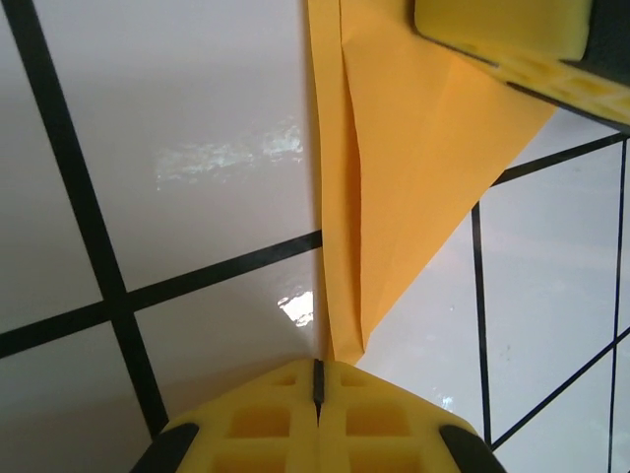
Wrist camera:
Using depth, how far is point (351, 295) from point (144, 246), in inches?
2.0 in.
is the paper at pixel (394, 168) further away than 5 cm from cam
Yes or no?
Yes.
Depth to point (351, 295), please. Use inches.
3.8 in.
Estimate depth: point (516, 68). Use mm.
90 mm.
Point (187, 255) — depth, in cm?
7.6 cm.
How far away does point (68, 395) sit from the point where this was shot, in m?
0.068 m.
